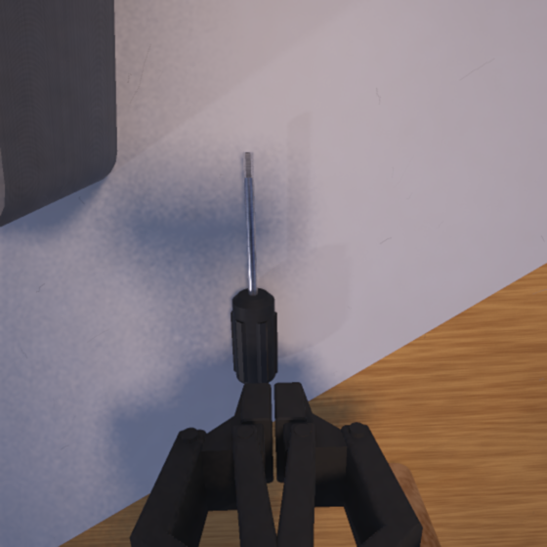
Prompt: Say whether the arm needs to shift left or right to align with the spot at 156,275. Reply in plain English.
Response: I'm going with left.

Prompt: pointing line of jaws within 3 centimetres of the screwdriver
Response: Yes

Prompt: how far to strafe and how far to raise or lower to aim at the spot at 520,304
Round it. Reply in plain English.
Response: Move 13 centimetres to the right and 0 centimetres up.

Prompt: Up or down, going by the wrist camera, to point the end effector at the spot at 156,275? Reply in plain English.
Response: Up, toward the spot at 156,275.

